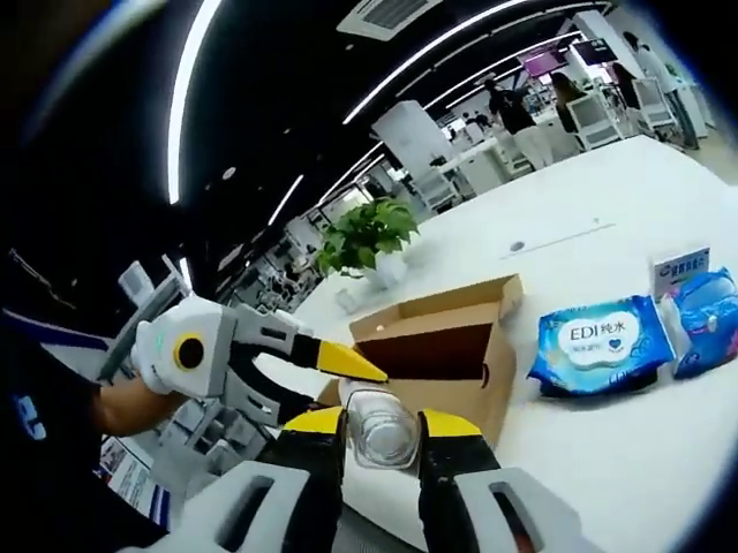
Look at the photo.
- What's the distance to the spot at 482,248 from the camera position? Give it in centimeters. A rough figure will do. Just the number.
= 62
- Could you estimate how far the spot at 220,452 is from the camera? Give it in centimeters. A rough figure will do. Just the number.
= 116
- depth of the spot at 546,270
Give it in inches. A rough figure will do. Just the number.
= 15
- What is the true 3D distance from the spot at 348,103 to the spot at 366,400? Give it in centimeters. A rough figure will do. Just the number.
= 475
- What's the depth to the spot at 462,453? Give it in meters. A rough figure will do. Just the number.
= 0.07
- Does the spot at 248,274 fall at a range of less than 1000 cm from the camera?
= yes
